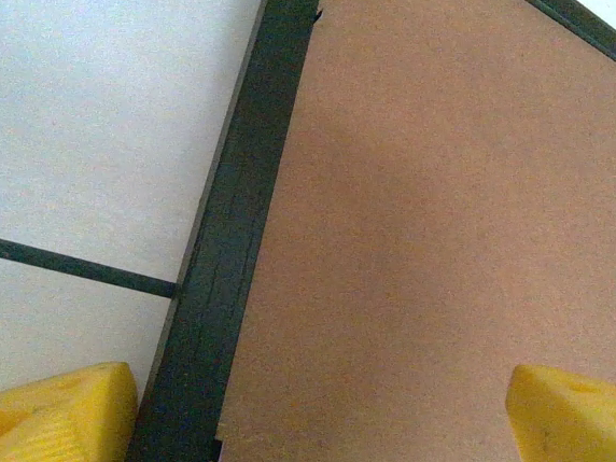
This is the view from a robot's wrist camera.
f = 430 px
distance from camera to the board at (435, 238) (cm): 15.1
3D distance between point (488, 329) and the board at (435, 238) (cm): 3.9
depth order point (596, 164) vs point (192, 113) - farther: point (596, 164)
